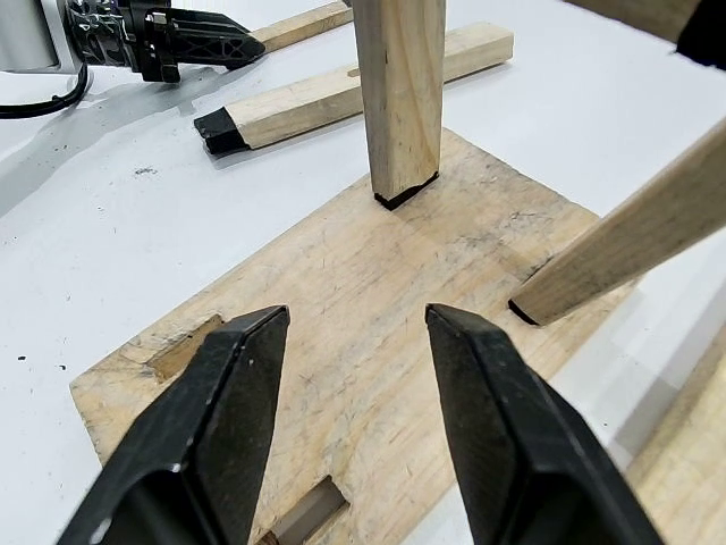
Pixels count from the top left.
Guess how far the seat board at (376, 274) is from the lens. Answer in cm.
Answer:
16.7
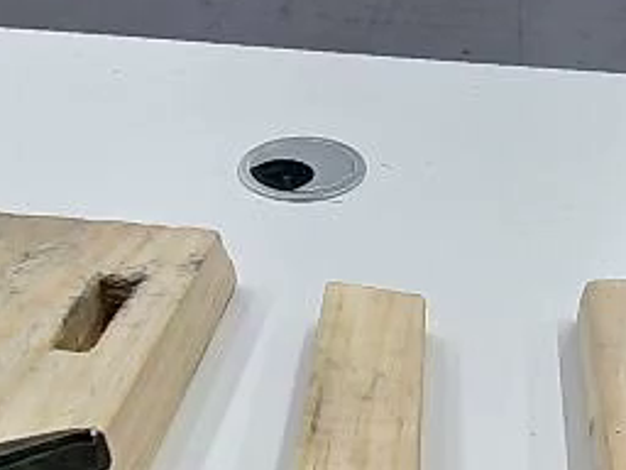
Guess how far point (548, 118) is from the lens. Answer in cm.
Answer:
41.2
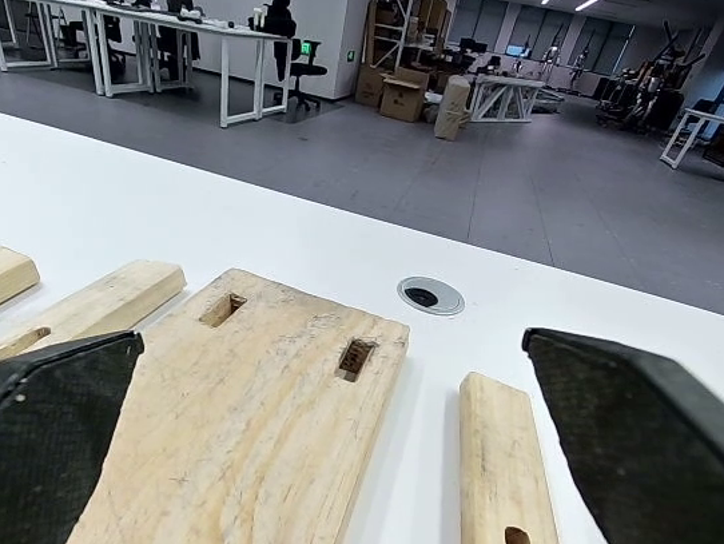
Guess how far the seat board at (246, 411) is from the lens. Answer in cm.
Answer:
18.6
